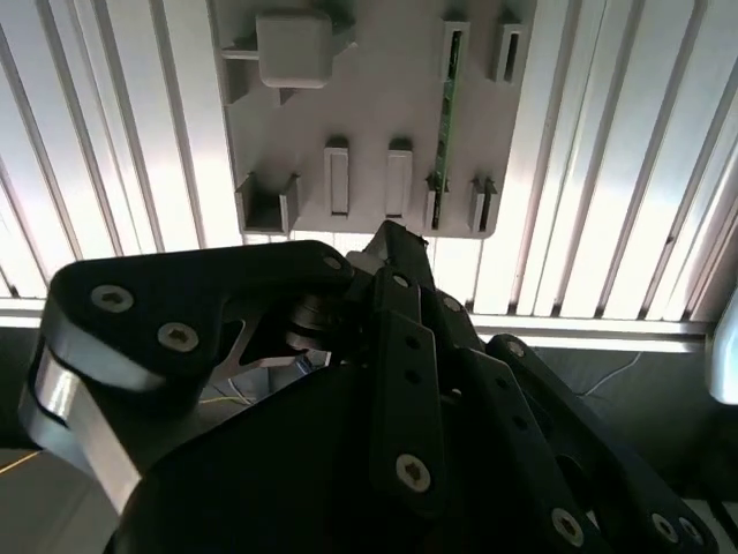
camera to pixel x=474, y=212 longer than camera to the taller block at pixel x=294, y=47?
Yes.

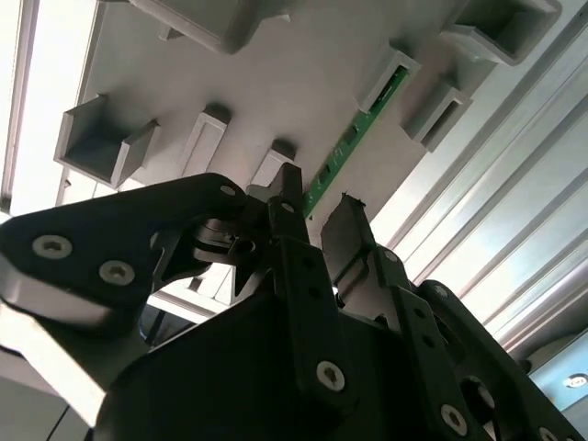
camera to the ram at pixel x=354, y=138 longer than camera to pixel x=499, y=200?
No.

